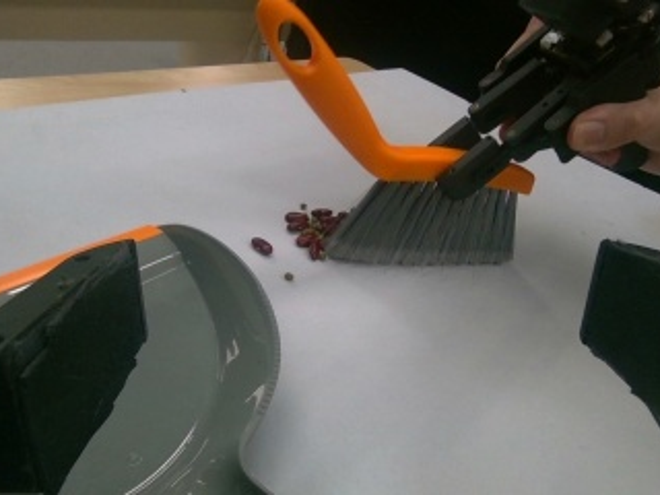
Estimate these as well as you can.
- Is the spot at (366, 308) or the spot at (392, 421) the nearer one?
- The spot at (392, 421).
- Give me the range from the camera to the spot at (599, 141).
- Approximately 23.7 centimetres.
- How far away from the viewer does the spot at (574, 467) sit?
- Approximately 21.4 centimetres.
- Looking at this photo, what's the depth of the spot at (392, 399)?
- Approximately 21.9 centimetres.
